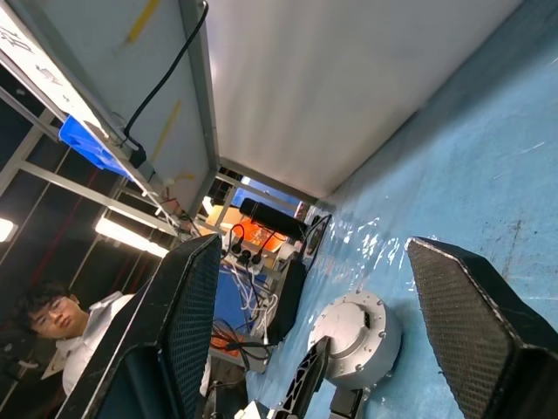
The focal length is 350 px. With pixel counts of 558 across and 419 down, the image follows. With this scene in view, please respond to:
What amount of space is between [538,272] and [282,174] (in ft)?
2.83

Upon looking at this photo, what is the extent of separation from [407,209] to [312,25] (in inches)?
12.52

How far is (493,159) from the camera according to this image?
1.016 feet

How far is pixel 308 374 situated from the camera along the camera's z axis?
0.31 meters

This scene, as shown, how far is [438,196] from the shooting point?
38.1cm

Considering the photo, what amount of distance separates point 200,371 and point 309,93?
0.65 m

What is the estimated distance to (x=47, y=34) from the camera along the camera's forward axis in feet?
0.85

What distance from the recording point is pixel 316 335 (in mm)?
373

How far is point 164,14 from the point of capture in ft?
1.44

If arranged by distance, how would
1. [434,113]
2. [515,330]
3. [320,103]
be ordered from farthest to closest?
[320,103] > [434,113] > [515,330]

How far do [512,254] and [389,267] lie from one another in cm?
19.5

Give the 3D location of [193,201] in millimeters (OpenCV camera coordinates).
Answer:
(-242, -29, 1016)

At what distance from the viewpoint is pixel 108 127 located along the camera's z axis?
1.294ft

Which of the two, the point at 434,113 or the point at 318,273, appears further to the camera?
the point at 318,273

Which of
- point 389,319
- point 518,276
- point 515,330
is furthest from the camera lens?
point 389,319

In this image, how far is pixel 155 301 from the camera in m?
0.07

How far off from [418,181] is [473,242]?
0.18 meters

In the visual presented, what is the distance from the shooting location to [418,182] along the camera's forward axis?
1.486ft

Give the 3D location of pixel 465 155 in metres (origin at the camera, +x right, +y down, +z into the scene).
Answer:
(0.201, -0.059, 0.363)

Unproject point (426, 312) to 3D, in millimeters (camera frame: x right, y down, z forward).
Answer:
(42, 28, 95)

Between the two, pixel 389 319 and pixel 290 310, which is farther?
pixel 290 310

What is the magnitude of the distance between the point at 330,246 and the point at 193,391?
723 millimetres
